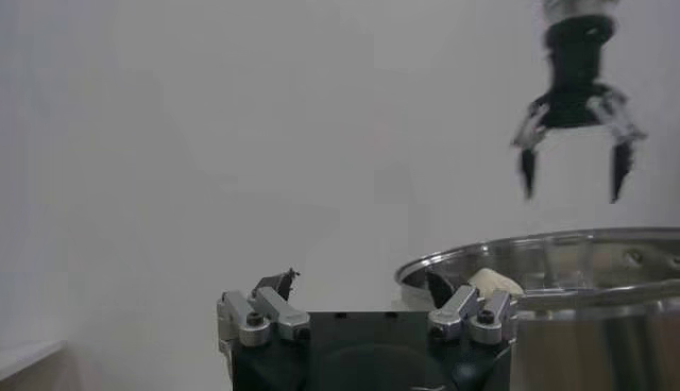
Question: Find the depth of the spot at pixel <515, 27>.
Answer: 29.0 in

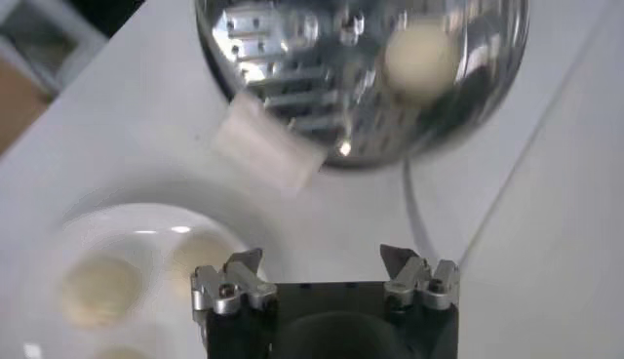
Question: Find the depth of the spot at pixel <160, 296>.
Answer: 16.0 in

